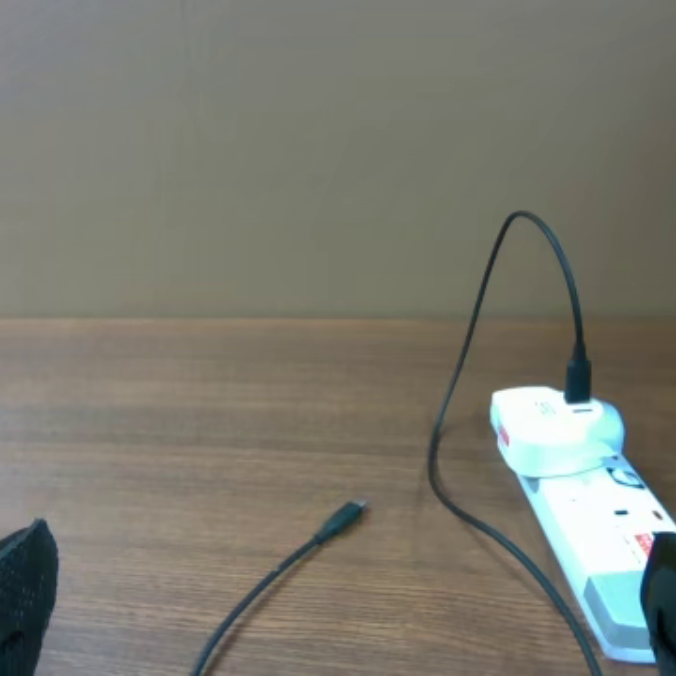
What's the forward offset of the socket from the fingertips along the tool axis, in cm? About 18.9 centimeters.
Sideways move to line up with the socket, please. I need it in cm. Roughly 12.9 centimeters to the right for the socket.
